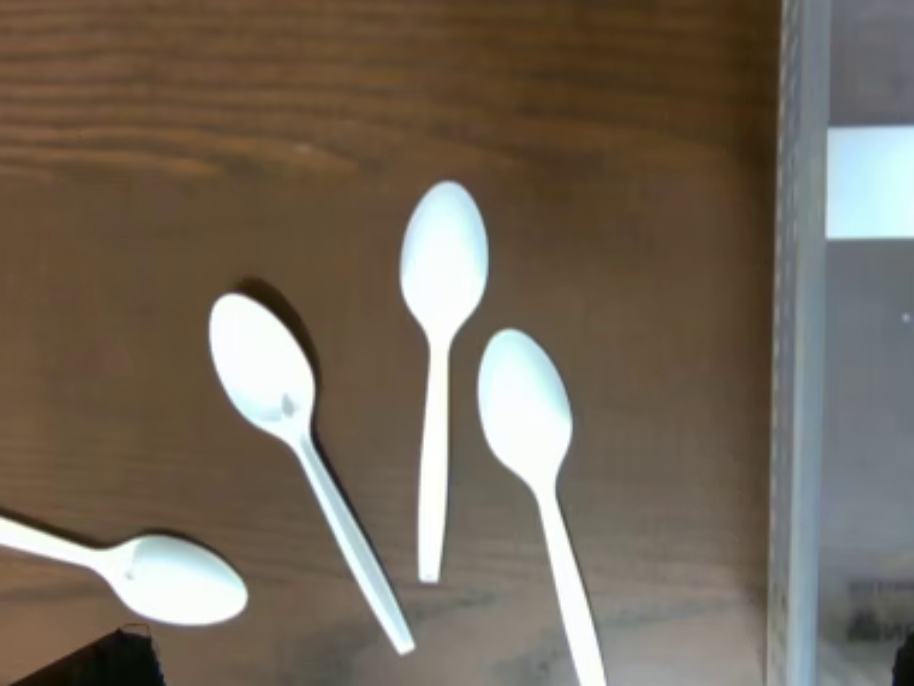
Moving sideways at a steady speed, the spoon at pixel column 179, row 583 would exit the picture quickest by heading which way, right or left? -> left
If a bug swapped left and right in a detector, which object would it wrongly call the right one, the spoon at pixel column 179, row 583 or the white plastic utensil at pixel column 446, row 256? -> the spoon
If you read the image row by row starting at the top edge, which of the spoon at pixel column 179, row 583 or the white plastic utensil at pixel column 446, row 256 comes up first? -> the white plastic utensil
